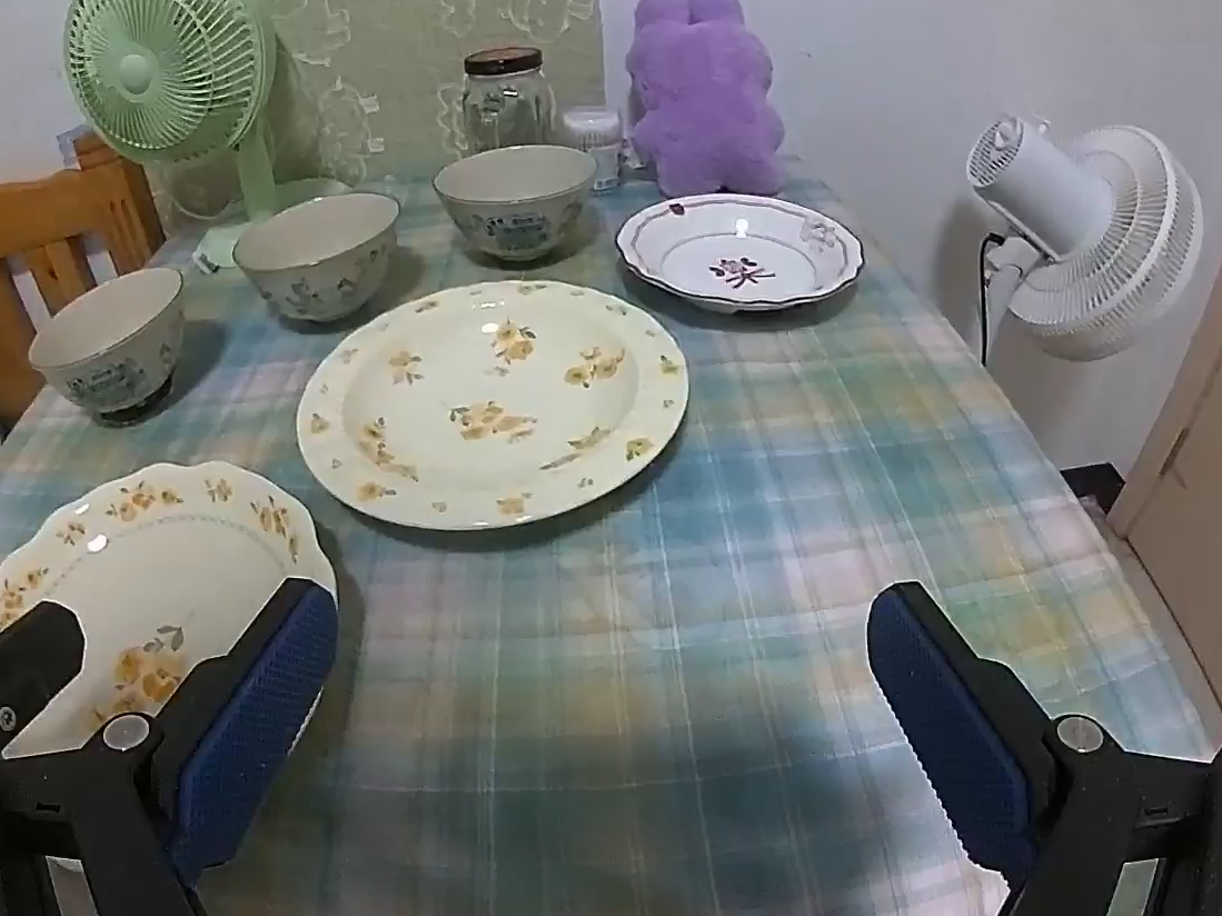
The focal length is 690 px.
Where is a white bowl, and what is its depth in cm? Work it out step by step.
Location: (504, 205)
Edge pixels: (445, 207), (584, 200)
Apparent size = sqrt((584 - 445)^2 + (207 - 200)^2) = 139 px
Physical size ≈ 10.0 cm
Distance = focal length * physical size / apparent size = 690 * 10.0 / 139 = 49.6 cm
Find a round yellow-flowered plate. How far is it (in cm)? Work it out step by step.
Location: (492, 405)
Edge pixels: (298, 439), (686, 372)
Apparent size = sqrt((686 - 298)^2 + (439 - 372)^2) = 394 px
Physical size ≈ 20.5 cm
Distance = focal length * physical size / apparent size = 690 * 20.5 / 394 = 35.9 cm
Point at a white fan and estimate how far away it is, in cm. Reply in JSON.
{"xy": [1103, 215], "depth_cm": 56.8}
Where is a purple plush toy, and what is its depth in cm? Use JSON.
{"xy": [702, 73], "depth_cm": 58.0}
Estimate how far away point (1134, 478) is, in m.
1.074
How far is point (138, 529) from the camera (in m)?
0.297
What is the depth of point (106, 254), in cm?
72.0
